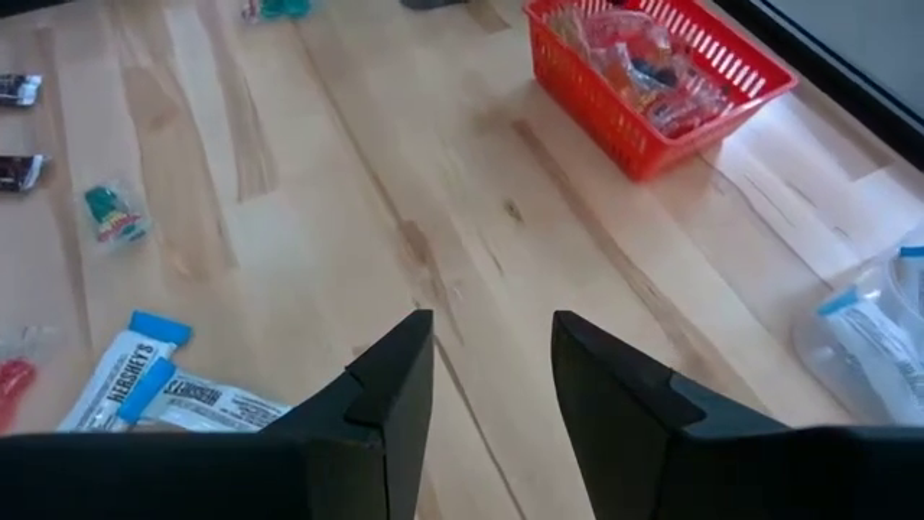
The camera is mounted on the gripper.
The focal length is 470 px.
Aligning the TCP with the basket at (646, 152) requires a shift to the right.
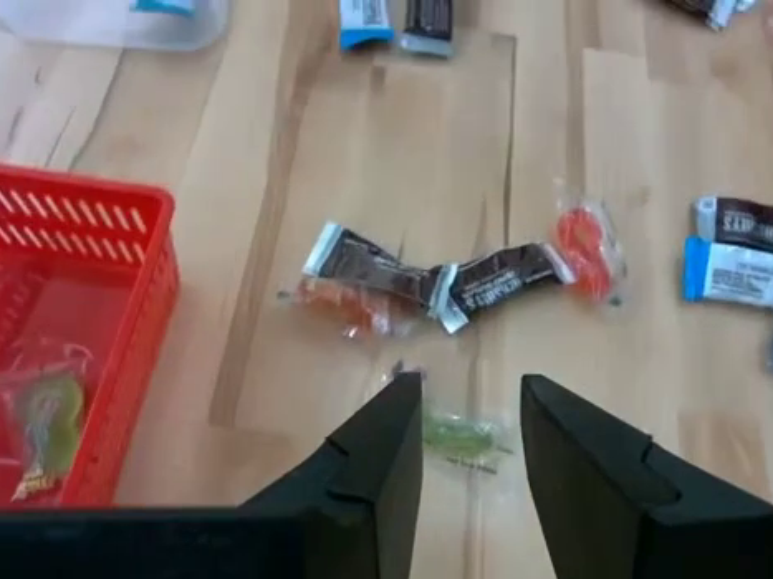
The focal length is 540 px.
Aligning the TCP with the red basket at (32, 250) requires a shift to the left.
